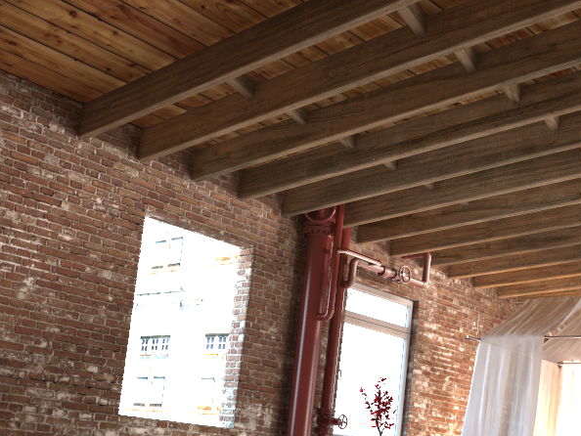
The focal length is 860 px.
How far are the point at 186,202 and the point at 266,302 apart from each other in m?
1.32

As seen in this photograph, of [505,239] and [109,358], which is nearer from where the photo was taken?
[109,358]

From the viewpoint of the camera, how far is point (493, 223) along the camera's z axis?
916cm

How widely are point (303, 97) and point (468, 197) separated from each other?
235cm

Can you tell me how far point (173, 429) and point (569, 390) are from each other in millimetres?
4950

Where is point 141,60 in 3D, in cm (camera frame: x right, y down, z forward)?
(-109, -113, 662)

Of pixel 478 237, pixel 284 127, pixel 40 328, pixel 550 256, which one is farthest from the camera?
pixel 550 256

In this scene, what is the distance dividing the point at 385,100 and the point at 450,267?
15.4 ft

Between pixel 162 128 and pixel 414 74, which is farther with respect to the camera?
pixel 162 128

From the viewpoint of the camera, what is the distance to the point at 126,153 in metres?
7.69

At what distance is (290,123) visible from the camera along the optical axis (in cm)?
734

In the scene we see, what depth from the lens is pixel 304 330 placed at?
340 inches

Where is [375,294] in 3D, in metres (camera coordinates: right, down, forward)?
(0.98, 0.88, 9.94)

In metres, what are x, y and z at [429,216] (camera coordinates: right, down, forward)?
(1.45, -0.02, 9.04)

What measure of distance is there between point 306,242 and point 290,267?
1.20 feet

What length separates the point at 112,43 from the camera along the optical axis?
253 inches

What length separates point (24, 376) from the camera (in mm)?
6746

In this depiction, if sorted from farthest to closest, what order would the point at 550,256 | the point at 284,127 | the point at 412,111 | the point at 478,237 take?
the point at 550,256 > the point at 478,237 > the point at 284,127 > the point at 412,111

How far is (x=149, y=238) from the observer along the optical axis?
95.7ft

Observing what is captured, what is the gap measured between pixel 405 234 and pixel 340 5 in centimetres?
416

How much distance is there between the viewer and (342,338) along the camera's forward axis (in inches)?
374

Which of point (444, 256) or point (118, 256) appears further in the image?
point (444, 256)

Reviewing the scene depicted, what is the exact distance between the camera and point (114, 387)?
7.29 metres
